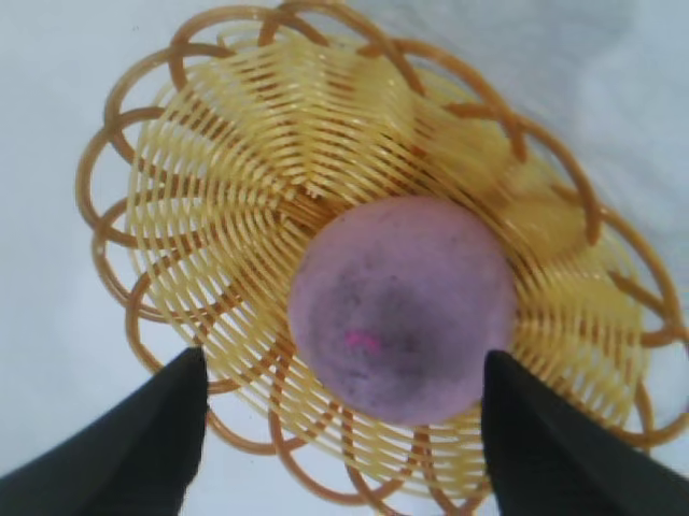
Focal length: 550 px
Query: At which pixel can you see the basket, and how far away, in centimeters? Answer "not visible" if you can't see it.
Result: (216, 192), 17.2 centimetres
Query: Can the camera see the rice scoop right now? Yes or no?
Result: No.
Query: Which of point (407, 417) and point (514, 54) is the camera farther from?
Result: Point (514, 54).
